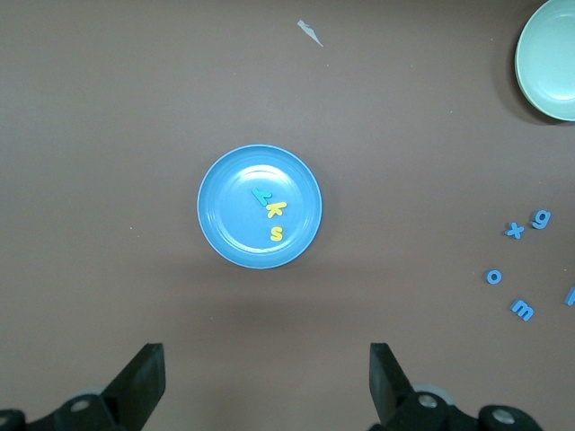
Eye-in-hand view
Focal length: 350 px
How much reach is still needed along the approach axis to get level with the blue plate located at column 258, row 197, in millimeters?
approximately 408 mm
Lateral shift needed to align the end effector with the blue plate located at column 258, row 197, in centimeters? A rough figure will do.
left 4 cm
